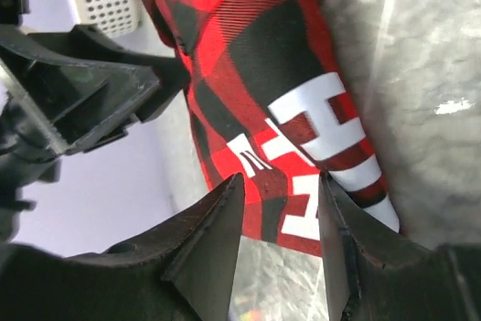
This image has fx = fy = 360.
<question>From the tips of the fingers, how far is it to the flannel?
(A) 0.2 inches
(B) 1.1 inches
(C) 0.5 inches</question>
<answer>(B)</answer>
